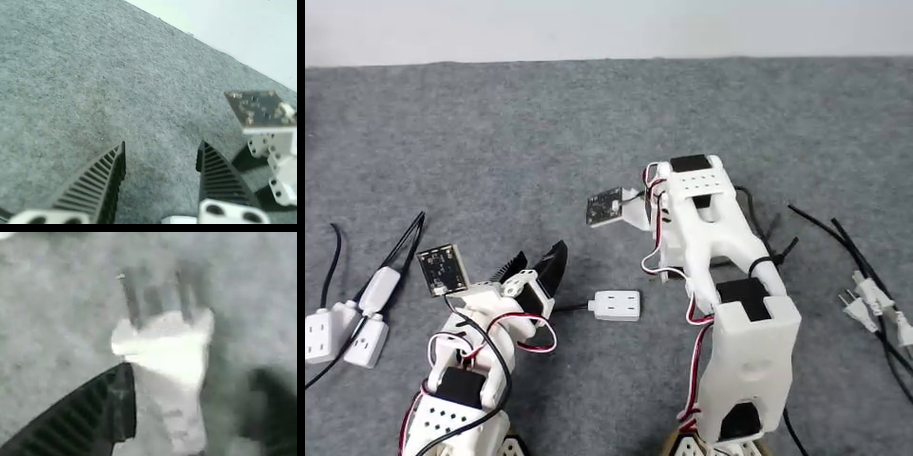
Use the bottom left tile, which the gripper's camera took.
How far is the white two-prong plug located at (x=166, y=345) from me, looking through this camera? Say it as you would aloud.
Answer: One hundred twenty-nine millimetres.
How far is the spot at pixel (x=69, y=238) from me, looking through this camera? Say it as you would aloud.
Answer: One hundred twenty-three millimetres.
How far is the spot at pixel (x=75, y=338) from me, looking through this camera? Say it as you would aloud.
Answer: One hundred thirty-nine millimetres.
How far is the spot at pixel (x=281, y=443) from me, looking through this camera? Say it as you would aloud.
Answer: One hundred one millimetres.
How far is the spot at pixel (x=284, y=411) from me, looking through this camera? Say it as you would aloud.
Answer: One hundred ten millimetres.
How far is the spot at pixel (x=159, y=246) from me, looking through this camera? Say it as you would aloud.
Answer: One hundred twenty-one millimetres.
